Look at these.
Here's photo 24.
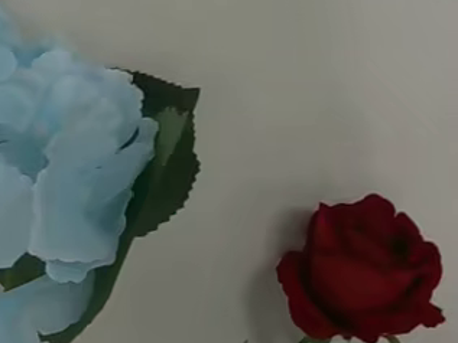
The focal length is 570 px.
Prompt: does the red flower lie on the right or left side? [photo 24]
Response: right

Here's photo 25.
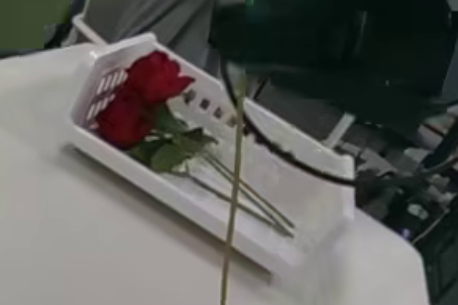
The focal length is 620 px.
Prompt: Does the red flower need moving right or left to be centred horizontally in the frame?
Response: right

